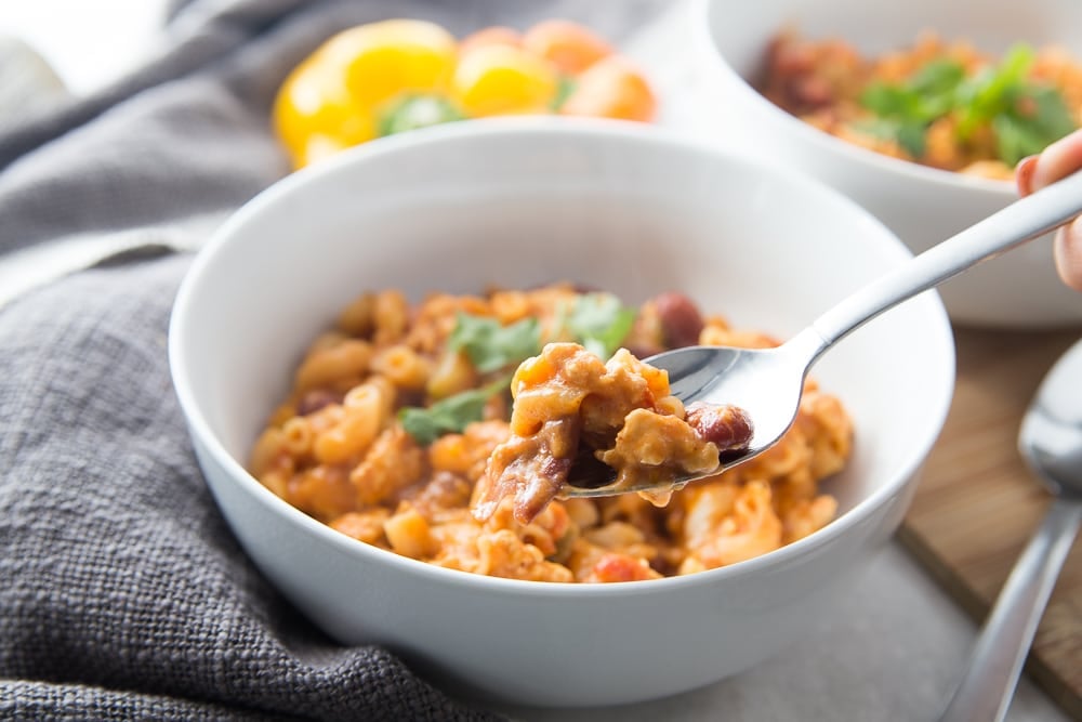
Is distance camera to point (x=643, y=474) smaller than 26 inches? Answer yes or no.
yes
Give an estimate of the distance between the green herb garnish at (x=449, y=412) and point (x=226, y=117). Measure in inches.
6.0 inches
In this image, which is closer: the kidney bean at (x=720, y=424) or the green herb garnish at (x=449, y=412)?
the kidney bean
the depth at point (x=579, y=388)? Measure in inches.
11.4 inches
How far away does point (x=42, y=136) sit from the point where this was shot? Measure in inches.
17.4 inches
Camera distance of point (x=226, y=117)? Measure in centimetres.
46.4 centimetres
